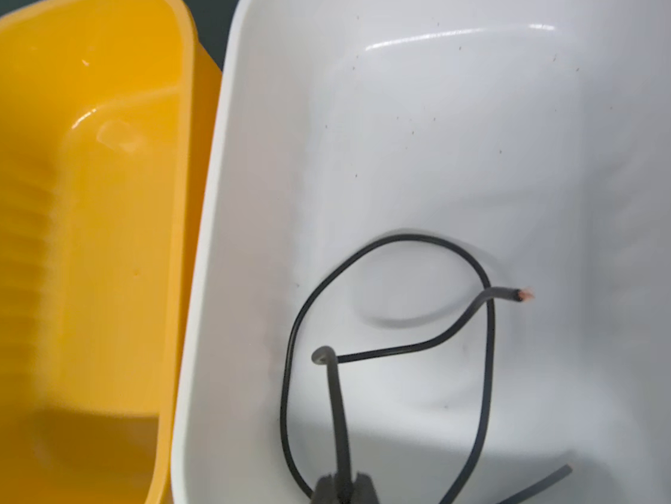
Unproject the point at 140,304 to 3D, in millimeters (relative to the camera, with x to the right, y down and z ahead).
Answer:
(-117, 30, 239)

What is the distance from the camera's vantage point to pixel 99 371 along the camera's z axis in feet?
0.78

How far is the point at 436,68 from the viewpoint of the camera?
209mm

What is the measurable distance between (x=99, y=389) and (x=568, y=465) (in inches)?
9.70

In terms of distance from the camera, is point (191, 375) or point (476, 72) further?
point (476, 72)

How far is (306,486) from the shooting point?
0.17m

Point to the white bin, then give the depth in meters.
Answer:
[224,171], 0.165 meters

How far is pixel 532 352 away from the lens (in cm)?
17.1

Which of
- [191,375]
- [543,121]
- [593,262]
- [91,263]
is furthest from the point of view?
[91,263]

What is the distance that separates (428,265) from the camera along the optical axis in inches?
7.55

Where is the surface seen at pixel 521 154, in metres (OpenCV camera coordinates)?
(0.086, -0.042, 0.189)

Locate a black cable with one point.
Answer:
[409,237]

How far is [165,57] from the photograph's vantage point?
0.24 m

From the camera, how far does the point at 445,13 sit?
0.20m

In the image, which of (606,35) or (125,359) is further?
(125,359)

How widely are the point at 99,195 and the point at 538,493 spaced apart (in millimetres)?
289

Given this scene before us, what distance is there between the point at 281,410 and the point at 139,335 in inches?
4.10

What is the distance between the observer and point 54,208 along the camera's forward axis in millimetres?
266

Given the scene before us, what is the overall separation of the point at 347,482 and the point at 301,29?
0.607ft
